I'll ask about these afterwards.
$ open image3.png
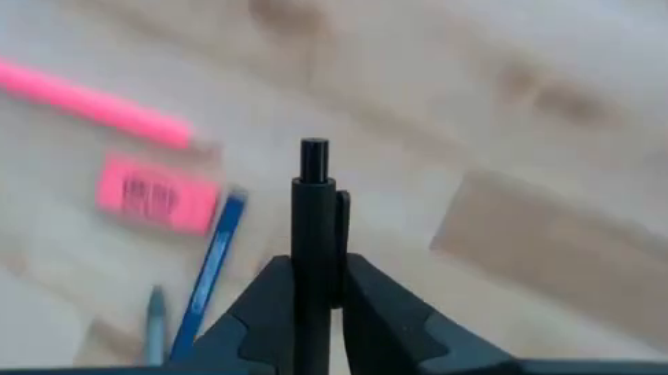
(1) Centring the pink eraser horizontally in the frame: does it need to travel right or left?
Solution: Right.
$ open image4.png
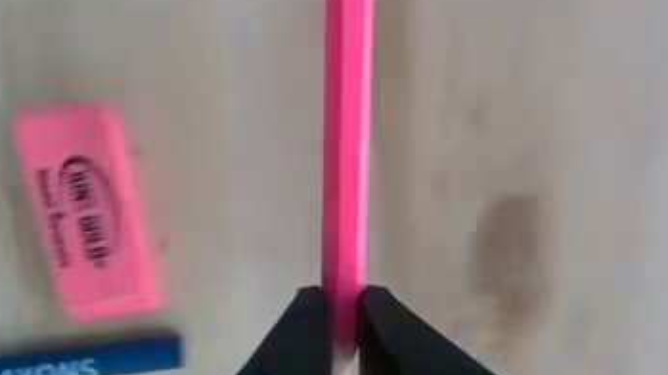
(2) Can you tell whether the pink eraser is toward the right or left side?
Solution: Left.
